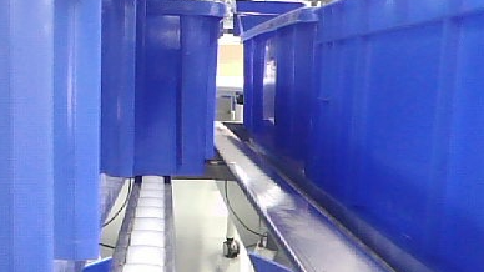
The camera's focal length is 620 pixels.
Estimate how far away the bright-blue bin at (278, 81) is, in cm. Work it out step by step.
Physical size ~ 16.1 cm
Opposite edges: (276, 153), (280, 16)
Size in pixels = sqrt((280 - 276)**2 + (153 - 16)**2) = 137 px
Depth = focal length * physical size / size in pixels = 620 * 16.1 / 137 = 72.9 cm
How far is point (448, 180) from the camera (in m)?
0.324
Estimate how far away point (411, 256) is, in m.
0.370
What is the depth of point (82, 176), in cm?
26.8
